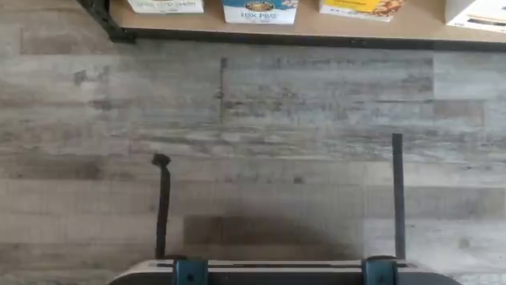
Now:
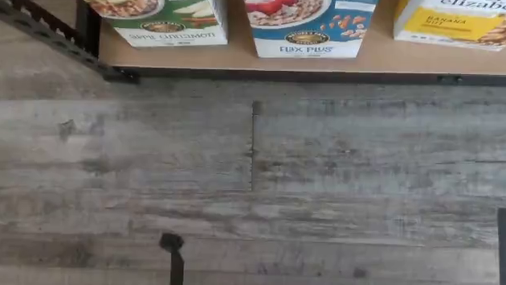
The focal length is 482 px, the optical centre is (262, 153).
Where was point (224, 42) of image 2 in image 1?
[201, 11]
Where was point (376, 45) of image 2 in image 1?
[306, 16]
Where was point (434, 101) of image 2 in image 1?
[349, 60]
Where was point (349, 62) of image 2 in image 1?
[289, 27]
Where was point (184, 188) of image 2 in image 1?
[170, 121]
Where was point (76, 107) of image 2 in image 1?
[87, 61]
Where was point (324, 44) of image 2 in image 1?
[271, 11]
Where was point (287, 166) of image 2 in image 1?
[246, 105]
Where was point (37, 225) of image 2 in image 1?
[57, 148]
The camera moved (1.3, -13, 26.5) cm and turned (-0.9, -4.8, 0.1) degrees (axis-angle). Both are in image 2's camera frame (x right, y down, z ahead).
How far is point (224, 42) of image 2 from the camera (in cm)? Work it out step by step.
Same point in image 1: (201, 11)
Lens distortion: small
With the camera's turn undone = (201, 11) rotated by (0.9, 4.8, -0.1) degrees = (241, 4)
Parallax in y = 4 - 42 = -38 px
Pixels from centre = 4 - 153 = -149 px
Depth = (focal length * move down - pixels from centre * move ahead) / parallax = (482 * (-13) - (-149) * 26.5) / (-38) = (-6266 - (-3948.5)) / (-38) = -2317.5 / (-38) = 61.0 cm
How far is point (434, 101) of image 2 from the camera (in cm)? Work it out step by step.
Same point in image 1: (349, 60)
Lens distortion: small
With the camera's turn undone = (349, 60) rotated by (0.9, 4.8, -0.1) degrees = (392, 50)
Parallax in y = 50 - 101 = -51 px
Pixels from centre = 50 - 153 = -103 px
Depth = (focal length * move down - pixels from centre * move ahead) / parallax = (482 * (-13) - (-103) * 26.5) / (-51) = (-6266 - (-2729.5)) / (-51) = -3536.5 / (-51) = 69.3 cm
